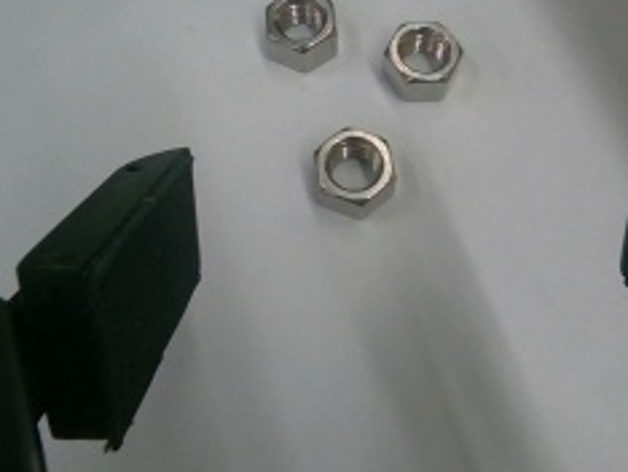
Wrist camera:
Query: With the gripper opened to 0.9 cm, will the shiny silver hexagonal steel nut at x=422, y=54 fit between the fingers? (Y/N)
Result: N
